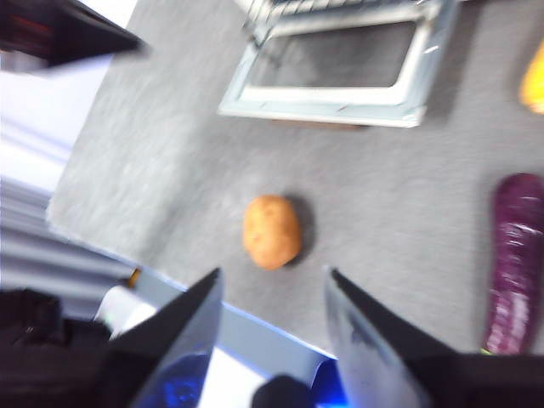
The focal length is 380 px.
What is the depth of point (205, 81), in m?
0.679
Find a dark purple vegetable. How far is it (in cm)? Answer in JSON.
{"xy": [514, 295], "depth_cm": 28.7}
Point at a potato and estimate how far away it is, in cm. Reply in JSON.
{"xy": [273, 240], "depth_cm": 41.3}
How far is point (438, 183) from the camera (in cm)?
38.2
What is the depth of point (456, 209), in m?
0.365
